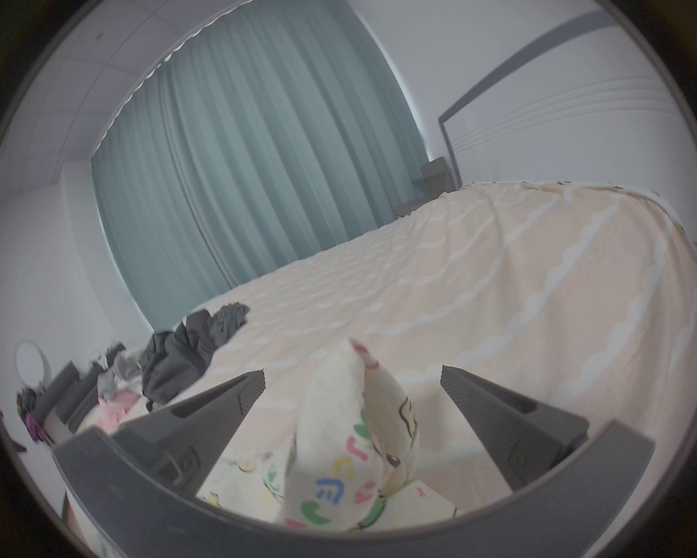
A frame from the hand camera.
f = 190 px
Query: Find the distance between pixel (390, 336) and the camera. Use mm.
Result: 229 millimetres
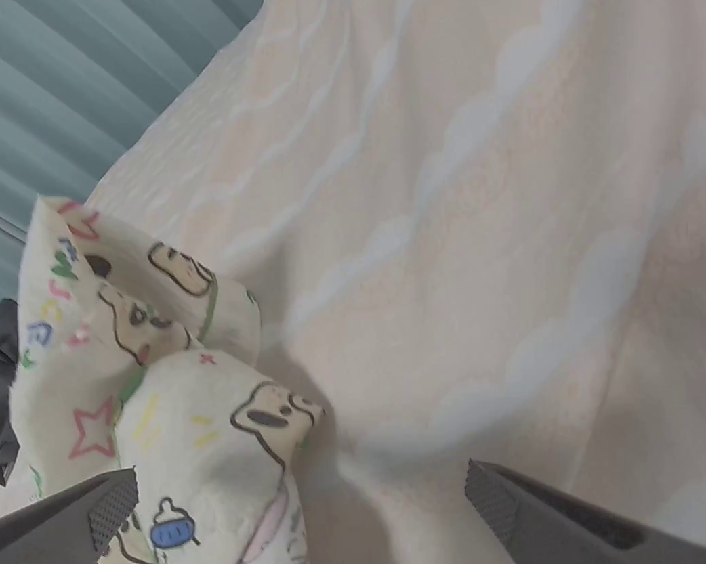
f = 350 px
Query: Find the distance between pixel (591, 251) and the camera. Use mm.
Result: 79 millimetres
